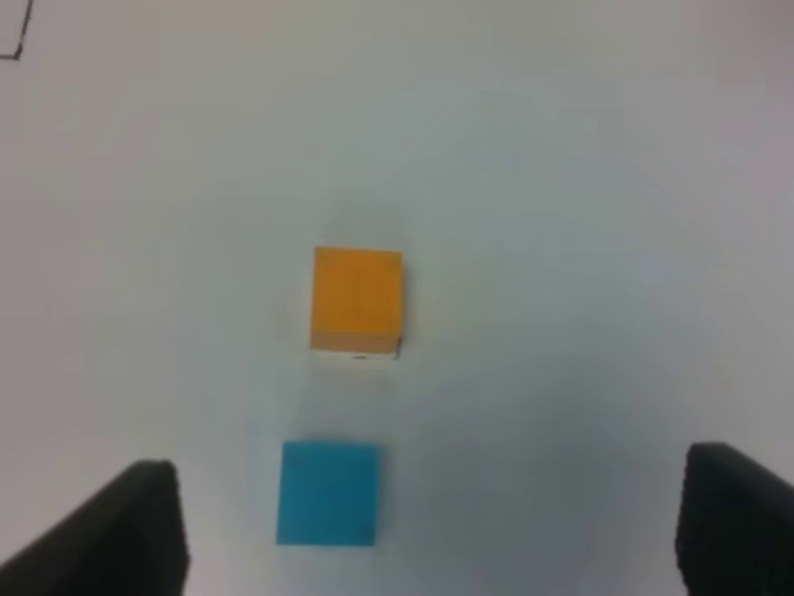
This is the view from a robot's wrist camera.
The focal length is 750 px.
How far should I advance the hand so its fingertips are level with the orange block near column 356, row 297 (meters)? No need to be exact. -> approximately 0.21 m
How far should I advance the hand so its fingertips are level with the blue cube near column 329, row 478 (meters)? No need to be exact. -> approximately 0.16 m
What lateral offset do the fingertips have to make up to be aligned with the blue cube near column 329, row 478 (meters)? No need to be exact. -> left: 0.03 m
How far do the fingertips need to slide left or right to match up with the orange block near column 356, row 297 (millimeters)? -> left: 15 mm
